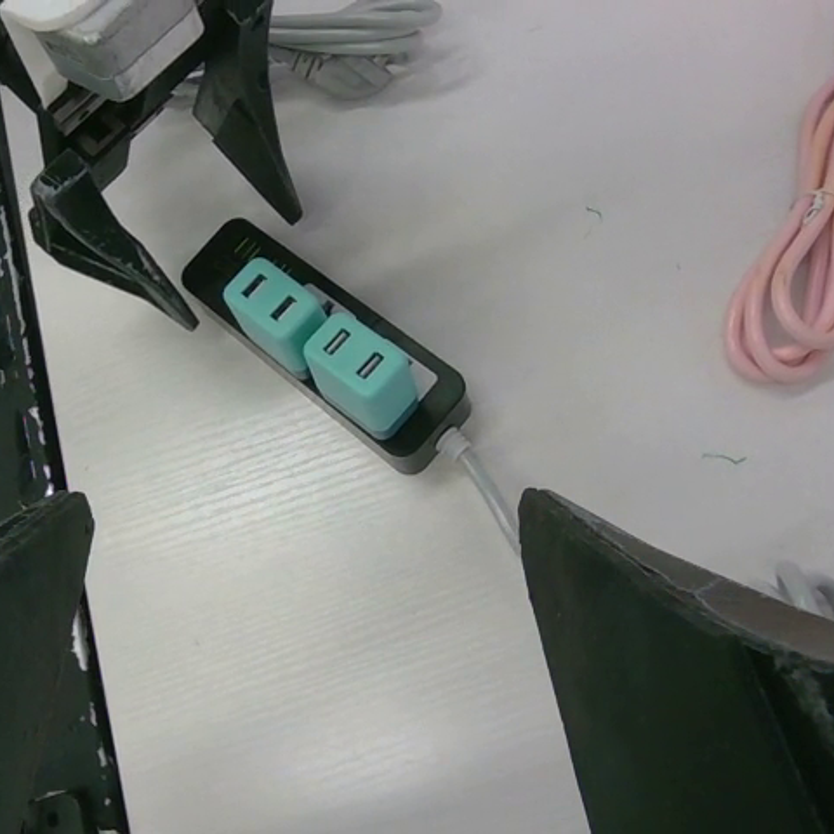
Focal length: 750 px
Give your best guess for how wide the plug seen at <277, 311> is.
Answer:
About 43 mm.
